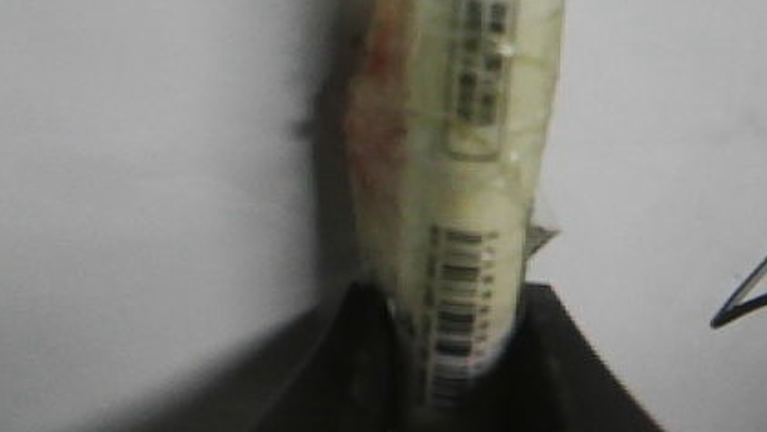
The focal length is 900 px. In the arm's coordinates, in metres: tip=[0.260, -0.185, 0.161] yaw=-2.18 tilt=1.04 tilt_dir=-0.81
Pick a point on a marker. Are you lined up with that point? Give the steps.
Marker: at (480, 151)
Spot straight below the gripper: (449, 350)
Offset right in the image ≈ -0.011 m, after correcting for the viewing angle (in raw pixels, the point is right of the landing spot)
Offset up in the image ≈ 0.004 m
Image right, in the arm's axes = (cos(yaw), sin(yaw)) = (cos(-2.18), sin(-2.18)) = (-0.572, -0.820)
Image up, in the arm's axes = (-sin(yaw), cos(yaw)) = (0.820, -0.572)
Move = offset right × image right + offset up × image up = -0.011 × (-0.572, -0.820) + 0.004 × (0.820, -0.572) = (0.010, 0.007) m
Goal = tip + move = (0.260, -0.185) + (0.010, 0.007) = (0.270, -0.178) m
Length of the move = √(0.010² + 0.007²) = 0.012 m
Lined up (within 0.02 m)? 0.012 < 0.02, so yes
